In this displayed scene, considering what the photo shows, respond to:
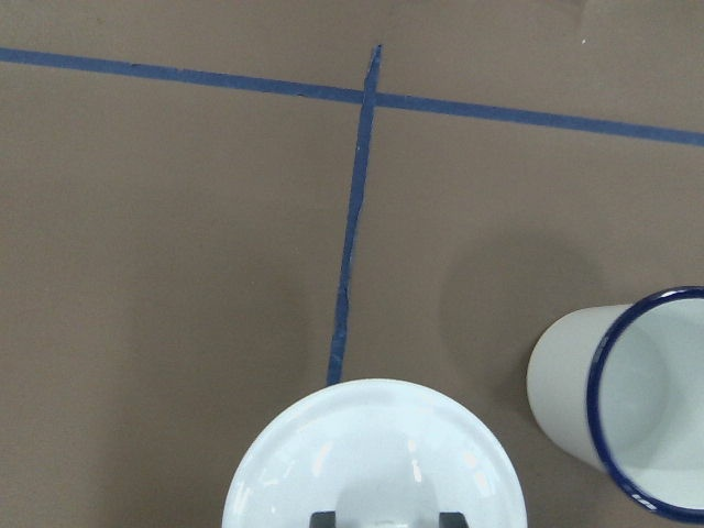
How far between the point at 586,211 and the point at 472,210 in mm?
79

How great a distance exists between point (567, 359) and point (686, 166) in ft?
0.602

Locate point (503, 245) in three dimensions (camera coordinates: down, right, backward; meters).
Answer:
(-0.014, 0.103, -0.349)

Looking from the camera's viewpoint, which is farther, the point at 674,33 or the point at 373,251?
the point at 674,33

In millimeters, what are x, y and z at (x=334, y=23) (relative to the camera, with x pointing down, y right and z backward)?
(-172, -12, -361)

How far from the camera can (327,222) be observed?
346 millimetres

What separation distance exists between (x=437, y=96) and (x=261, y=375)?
0.741 feet

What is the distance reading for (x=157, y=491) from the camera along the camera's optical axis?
12.77 inches

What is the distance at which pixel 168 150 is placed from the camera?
34.8 centimetres

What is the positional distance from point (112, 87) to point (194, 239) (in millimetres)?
121

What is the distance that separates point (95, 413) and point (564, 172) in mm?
352

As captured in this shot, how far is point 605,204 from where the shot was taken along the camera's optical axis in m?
0.354

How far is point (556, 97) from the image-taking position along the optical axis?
14.20 inches

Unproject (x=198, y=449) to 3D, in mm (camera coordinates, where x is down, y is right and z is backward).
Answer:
(117, -99, -328)

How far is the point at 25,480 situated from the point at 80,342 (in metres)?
0.092

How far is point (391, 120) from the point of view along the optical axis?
1.165 feet

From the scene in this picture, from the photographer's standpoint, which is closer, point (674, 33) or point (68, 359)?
point (68, 359)

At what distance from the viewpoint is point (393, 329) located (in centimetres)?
34.0

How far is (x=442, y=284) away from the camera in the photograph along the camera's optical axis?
1.131ft

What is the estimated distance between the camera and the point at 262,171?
1.143 ft
